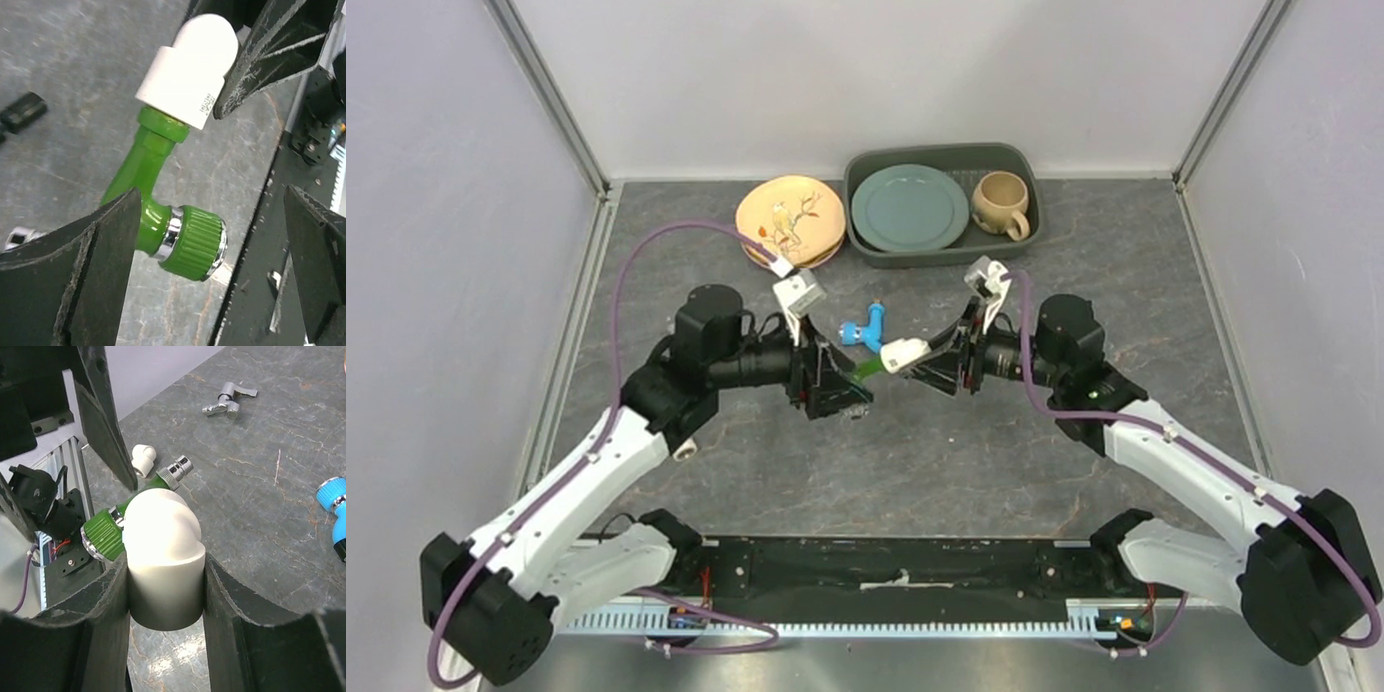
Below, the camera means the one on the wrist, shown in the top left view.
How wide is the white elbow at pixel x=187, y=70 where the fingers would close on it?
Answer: 1.3 inches.
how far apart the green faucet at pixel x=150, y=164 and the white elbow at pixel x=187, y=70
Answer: 1.9 inches.
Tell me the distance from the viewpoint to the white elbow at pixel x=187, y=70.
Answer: 5.8 inches.
